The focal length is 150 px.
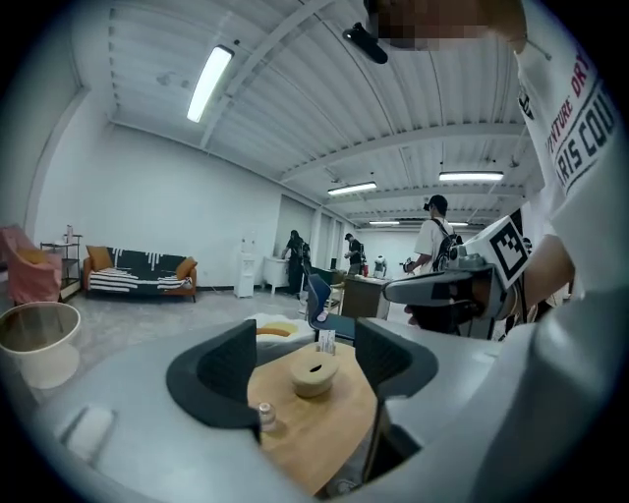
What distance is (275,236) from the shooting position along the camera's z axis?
383.9cm

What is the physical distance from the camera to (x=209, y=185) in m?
2.445

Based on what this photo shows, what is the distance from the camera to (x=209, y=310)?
178.9 cm

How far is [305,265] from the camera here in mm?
3327

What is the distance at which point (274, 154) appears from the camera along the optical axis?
8.752ft

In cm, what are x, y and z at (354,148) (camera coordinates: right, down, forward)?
(68.9, -169.7, 216.1)

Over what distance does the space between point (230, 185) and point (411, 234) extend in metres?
5.579

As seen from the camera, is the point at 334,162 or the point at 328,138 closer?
the point at 328,138

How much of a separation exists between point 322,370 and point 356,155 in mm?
2715

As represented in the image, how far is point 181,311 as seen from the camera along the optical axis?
151.0 centimetres

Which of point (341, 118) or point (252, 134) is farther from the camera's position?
point (252, 134)

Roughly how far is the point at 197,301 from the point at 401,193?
500.7 cm

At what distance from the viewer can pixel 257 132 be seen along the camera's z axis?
2.015 meters

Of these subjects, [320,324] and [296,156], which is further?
[296,156]

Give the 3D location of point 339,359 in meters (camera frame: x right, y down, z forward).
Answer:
(0.141, 0.591, 0.685)

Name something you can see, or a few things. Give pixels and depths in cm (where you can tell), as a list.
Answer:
- disc (314, 373): 47.1 cm
- jar (264, 417)

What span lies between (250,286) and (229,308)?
2.360ft

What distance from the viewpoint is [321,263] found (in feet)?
16.764
